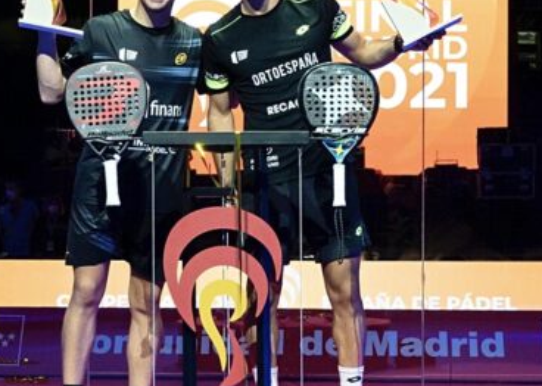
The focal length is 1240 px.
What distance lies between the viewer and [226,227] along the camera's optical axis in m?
3.47

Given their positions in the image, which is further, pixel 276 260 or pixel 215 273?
pixel 215 273

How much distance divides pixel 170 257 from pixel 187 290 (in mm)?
137

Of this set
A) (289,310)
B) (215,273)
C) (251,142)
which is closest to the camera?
(251,142)

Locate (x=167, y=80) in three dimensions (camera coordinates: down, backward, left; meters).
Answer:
(-0.35, -3.87, 0.32)

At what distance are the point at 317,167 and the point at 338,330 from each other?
52cm

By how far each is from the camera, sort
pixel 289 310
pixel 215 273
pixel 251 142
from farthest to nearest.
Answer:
pixel 289 310
pixel 215 273
pixel 251 142

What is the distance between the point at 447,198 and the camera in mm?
7326

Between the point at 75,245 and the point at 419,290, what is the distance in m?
3.48

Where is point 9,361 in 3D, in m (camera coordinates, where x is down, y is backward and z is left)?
(0.98, -7.17, 1.52)

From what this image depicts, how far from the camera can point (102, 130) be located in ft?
11.4

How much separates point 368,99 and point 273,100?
459mm

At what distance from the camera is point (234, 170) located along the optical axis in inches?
136

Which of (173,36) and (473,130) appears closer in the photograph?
(173,36)

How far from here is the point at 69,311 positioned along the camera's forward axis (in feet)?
12.8

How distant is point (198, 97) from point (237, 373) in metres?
4.01

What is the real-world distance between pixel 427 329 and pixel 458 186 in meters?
0.95

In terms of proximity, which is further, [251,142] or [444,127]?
[444,127]

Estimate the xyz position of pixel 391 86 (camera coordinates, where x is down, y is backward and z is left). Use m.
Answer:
(-0.60, -7.02, -0.68)

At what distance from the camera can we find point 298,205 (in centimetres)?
388

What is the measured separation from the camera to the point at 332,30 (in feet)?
12.8

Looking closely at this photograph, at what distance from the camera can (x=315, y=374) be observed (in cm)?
698

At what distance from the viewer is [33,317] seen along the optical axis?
7.15m
